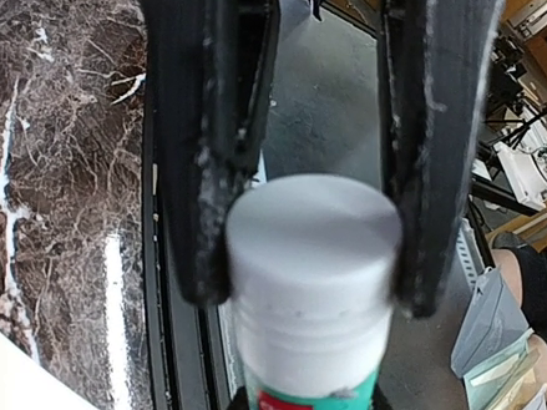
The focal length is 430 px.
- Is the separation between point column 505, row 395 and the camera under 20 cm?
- no
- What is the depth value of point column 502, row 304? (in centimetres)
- Around 55.8 cm.
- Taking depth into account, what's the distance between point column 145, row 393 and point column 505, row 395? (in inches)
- roughly 17.5 in
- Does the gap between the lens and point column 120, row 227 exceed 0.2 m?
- yes
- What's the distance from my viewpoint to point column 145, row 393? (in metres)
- The camera is 0.256 m from point column 145, row 393.
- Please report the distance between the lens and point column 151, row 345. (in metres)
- It's roughly 0.275 m from the lens.
